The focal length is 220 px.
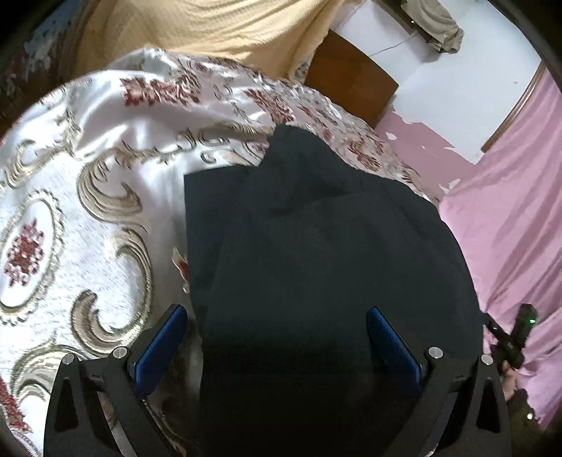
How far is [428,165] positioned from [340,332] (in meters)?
1.408

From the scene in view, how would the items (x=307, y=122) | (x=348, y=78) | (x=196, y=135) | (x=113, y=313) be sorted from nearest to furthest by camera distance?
(x=113, y=313), (x=196, y=135), (x=307, y=122), (x=348, y=78)

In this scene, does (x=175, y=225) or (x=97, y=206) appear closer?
(x=97, y=206)

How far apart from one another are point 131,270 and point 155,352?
53mm

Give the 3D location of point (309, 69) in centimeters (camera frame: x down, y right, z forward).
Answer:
(-111.9, 20.5, 103.8)

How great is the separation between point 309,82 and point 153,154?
54.55 inches

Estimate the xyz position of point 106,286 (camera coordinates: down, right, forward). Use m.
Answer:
(0.022, -0.090, 0.087)

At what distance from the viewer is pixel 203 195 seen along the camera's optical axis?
0.518ft

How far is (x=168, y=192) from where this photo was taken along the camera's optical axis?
0.166 m

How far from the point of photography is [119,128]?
0.485ft

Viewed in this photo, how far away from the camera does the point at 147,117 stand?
17.1cm

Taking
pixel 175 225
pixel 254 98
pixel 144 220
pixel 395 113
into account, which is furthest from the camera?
pixel 395 113

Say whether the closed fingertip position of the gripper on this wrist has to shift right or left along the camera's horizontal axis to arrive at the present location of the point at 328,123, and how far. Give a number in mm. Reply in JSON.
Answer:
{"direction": "right", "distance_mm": 218}

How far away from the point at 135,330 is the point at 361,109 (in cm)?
176.8

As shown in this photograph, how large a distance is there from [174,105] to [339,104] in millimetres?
1478

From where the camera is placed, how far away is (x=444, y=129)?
921 millimetres

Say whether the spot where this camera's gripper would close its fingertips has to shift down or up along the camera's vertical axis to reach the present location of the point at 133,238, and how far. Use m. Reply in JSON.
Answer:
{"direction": "up", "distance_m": 0.039}

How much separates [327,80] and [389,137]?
636 mm

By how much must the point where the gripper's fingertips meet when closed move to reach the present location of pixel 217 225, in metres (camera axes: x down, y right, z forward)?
(-0.048, -0.042, 0.016)

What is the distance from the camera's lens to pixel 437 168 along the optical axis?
3.212 feet

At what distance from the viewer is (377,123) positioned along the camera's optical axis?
143.7 cm

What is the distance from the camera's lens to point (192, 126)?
0.216 meters

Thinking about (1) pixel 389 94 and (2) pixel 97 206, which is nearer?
(2) pixel 97 206

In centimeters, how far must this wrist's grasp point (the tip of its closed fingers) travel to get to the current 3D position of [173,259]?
7.3

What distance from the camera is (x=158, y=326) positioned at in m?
0.084

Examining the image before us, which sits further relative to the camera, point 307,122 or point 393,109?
point 393,109

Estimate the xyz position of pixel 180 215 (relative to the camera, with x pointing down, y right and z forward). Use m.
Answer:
(-0.024, -0.078, 0.160)
